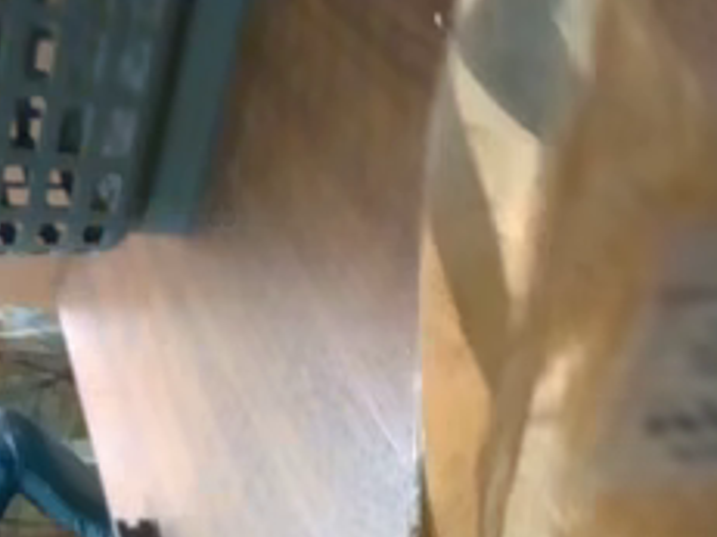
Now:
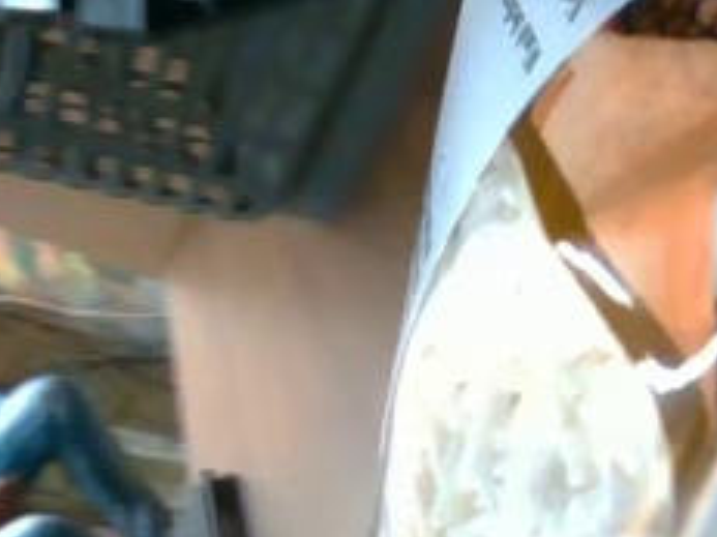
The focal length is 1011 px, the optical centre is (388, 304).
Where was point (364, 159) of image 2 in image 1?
[210, 159]
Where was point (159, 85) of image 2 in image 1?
out of view
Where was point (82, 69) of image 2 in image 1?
out of view
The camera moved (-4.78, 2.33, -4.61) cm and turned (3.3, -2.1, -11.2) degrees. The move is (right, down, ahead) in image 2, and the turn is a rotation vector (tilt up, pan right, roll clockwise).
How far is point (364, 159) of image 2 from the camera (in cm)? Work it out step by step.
In image 1: (210, 159)
Lens distortion: small
Corrected for the turn = (210, 159) rotated by (-3.3, 2.1, 11.2) degrees = (274, 191)
Parallax in x = 274 - 364 = -90 px
Pixels from centre = 274 - 388 = -114 px
Depth = (focal length * move right - pixels from centre * move ahead) / parallax = (1011 * (-4.78) - (-114) * (-4.61)) / (-90) = (-4832.58 - 525.54) / (-90) = -5358.12 / (-90) = 59.5 cm
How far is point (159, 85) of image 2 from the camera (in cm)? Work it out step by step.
In image 1: out of view, so can't triangulate
Estimated depth ~ 54.0 cm
